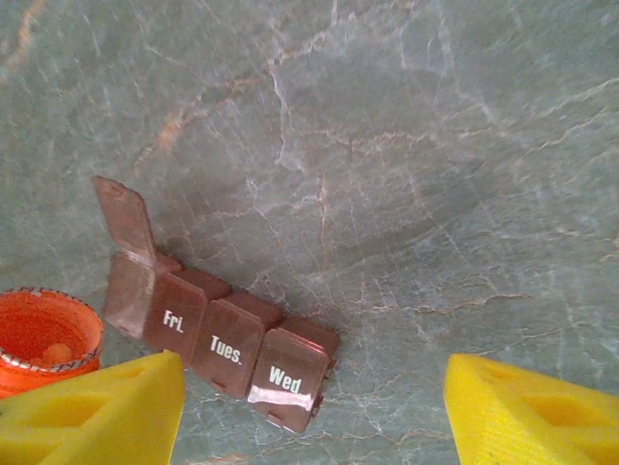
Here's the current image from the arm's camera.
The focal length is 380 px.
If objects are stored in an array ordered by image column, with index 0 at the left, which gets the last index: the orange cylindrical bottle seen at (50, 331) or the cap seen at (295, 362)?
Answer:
the cap
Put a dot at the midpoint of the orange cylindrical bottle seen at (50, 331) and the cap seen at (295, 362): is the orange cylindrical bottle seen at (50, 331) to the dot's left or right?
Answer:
left
